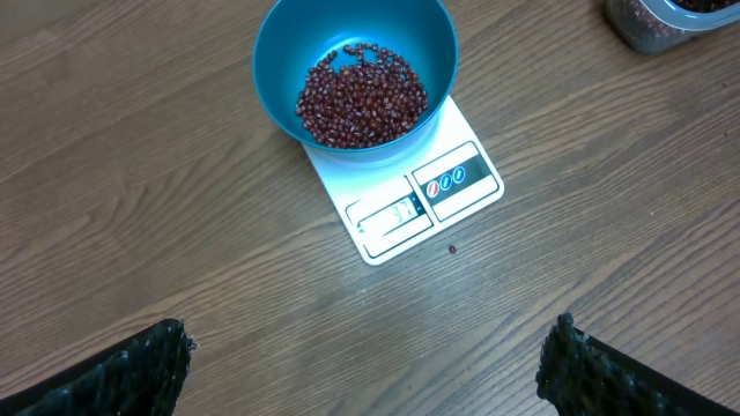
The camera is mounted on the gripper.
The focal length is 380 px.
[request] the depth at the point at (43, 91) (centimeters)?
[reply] 44.2 cm
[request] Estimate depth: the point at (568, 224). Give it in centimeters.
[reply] 36.3 cm
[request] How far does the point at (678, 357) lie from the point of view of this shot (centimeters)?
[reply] 33.3 cm
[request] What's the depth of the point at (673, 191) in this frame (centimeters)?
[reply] 36.2 cm
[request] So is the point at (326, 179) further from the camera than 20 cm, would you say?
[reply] Yes
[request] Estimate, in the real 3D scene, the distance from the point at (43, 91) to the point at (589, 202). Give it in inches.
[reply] 24.5 in
